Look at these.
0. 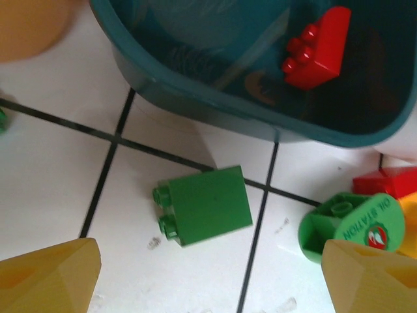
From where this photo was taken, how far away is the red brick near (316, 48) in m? ~0.154 m
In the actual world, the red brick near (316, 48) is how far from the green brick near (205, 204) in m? ~0.115 m
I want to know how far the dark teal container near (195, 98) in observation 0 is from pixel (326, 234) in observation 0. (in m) ~0.127 m
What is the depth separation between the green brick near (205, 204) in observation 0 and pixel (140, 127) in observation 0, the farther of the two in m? ~0.024 m
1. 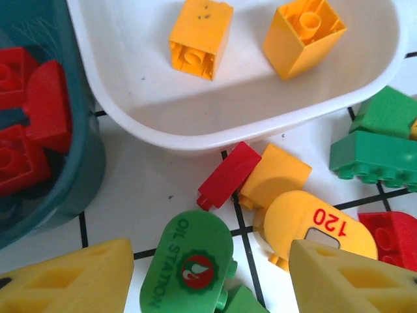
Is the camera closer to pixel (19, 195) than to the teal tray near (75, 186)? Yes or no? No
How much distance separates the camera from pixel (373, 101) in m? ~0.175 m
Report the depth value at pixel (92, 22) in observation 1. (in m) ~0.138 m
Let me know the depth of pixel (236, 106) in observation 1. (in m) ~0.185 m
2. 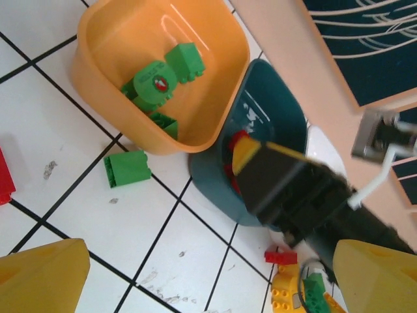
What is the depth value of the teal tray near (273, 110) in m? ~0.462 m
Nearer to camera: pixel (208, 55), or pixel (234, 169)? Pixel (234, 169)
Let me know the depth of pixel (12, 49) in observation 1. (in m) ~0.161 m
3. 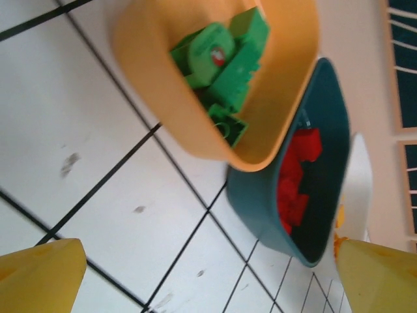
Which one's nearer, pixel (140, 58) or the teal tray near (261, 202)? Pixel (140, 58)
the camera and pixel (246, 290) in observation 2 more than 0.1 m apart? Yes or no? Yes
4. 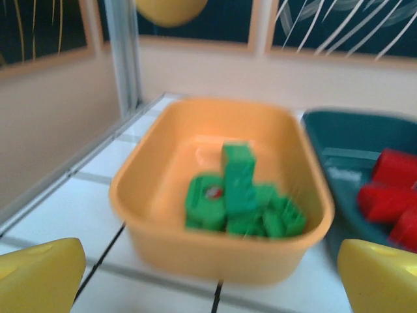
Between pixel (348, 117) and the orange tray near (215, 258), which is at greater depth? Pixel (348, 117)
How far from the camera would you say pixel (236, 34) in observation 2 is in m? ~0.374 m
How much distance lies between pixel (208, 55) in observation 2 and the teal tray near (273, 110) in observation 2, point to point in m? ~0.154 m
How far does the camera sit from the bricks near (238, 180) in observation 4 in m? ~0.239 m
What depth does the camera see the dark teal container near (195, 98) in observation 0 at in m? ~0.092 m
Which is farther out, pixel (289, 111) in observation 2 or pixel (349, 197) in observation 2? Pixel (289, 111) in observation 2
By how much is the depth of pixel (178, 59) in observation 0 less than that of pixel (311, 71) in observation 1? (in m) 0.035 m
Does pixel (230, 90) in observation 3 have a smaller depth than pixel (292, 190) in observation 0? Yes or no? No
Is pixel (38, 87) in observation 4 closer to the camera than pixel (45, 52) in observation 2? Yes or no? No
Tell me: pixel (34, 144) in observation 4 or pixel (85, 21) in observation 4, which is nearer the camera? Pixel (34, 144) in observation 4
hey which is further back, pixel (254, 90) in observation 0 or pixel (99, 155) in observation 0 Pixel (254, 90) in observation 0
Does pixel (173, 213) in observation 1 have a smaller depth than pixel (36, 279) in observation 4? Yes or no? No
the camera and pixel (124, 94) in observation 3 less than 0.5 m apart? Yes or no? Yes
